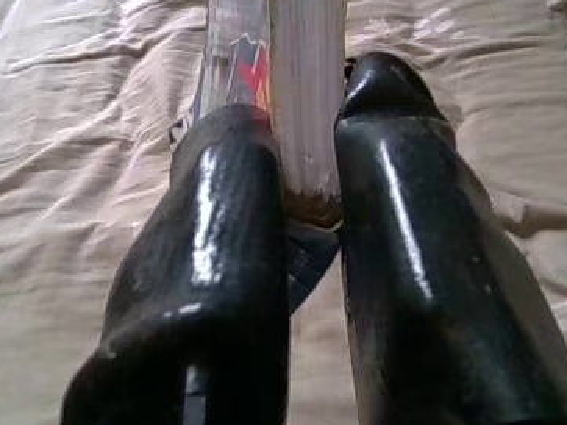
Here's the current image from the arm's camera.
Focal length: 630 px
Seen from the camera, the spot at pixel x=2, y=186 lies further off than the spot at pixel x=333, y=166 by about 17.7 inches.
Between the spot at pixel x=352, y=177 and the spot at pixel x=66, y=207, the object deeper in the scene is the spot at pixel x=66, y=207.
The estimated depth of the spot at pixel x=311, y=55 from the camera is 3.1 inches.
